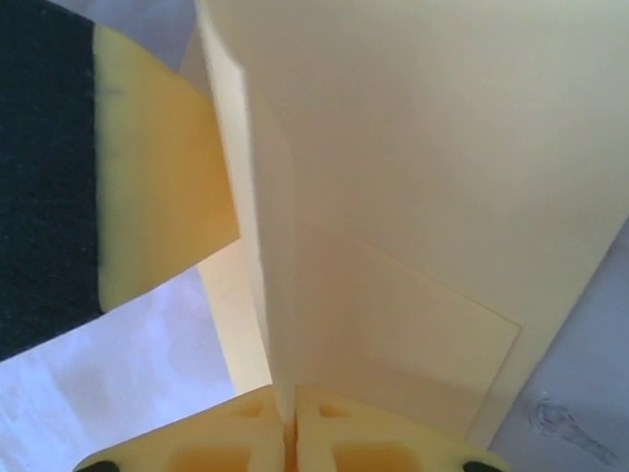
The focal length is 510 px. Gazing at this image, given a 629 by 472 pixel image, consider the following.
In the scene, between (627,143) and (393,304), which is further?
(393,304)

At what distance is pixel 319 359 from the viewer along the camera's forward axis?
106 millimetres

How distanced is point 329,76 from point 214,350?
0.227 ft

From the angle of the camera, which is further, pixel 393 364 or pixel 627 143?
pixel 393 364

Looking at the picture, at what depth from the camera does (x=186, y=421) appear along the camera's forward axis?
0.075 m

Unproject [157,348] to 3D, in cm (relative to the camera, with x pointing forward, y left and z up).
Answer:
(13.3, 4.2, -3.0)

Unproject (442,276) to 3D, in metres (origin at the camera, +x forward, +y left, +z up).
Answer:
(0.092, -0.023, -0.007)

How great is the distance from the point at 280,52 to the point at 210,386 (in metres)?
0.080

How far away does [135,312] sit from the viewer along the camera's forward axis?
0.448 ft

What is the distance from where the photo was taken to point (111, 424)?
14.7 centimetres

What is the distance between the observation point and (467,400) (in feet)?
0.302

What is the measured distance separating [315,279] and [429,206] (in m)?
0.028

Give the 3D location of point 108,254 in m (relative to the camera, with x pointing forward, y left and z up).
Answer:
(0.056, 0.023, -0.002)

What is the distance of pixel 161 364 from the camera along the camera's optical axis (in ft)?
0.436

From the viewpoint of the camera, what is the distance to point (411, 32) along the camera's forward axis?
8.9 centimetres

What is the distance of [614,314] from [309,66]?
0.068 meters

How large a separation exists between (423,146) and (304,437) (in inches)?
2.05

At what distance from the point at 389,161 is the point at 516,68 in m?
0.026

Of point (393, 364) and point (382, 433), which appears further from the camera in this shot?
point (393, 364)

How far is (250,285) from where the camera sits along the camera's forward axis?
11.3cm

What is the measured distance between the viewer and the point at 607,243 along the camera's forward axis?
7.9cm
